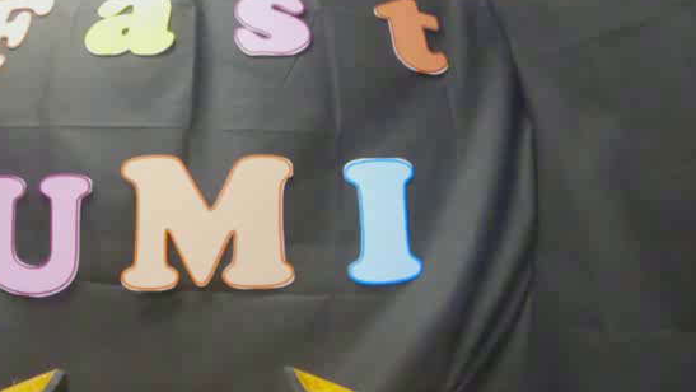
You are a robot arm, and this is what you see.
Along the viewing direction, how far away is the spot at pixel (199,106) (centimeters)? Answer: Around 87 cm.
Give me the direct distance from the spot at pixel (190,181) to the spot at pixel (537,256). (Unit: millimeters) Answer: roughly 861 mm
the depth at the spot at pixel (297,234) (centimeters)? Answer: That's 87 cm.
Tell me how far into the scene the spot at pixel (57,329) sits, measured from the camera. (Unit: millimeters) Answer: I'd say 677 mm.
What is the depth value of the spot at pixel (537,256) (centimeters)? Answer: Somewhere near 98 cm.
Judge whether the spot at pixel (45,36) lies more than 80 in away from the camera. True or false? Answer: False.
